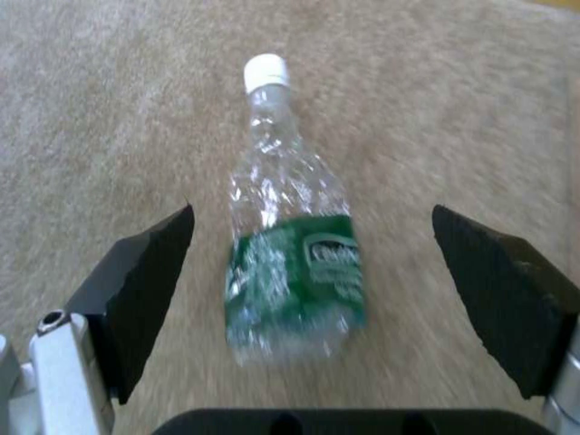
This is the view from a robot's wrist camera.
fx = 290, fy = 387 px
1. Which is farther from the spot the photo was taken from, the green-labelled bottle at (x=296, y=260) or pixel (x=188, y=107)?
pixel (x=188, y=107)
2. From the camera, how far is pixel (x=503, y=325), in centimetres?
8.7
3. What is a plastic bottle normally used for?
It is normally used for holding and pouring liquids.
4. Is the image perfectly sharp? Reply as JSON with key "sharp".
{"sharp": false}
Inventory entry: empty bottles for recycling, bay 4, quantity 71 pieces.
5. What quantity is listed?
The listed quantity is 71 pieces.
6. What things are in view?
A clear plastic bottle with a white cap and green label, a beige carpet-like surface, and the black-tipped fingers of a gripper are in view.
